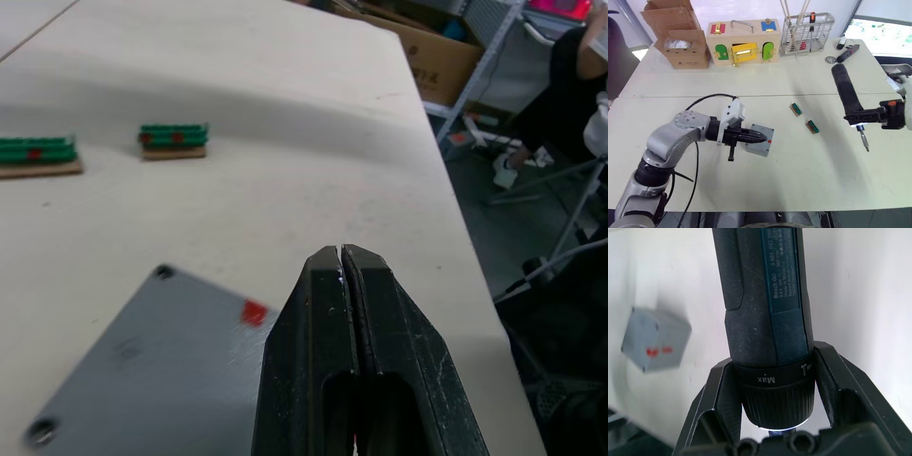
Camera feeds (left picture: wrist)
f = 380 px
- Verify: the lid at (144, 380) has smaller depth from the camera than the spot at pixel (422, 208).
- Yes
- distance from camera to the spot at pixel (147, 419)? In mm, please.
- 112 millimeters
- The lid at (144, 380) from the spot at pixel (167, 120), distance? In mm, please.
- 233 millimeters
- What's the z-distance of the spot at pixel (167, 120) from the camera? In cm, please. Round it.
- 30 centimeters
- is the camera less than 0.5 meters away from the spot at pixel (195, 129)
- Yes
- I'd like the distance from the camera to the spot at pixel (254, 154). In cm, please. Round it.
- 30 centimeters
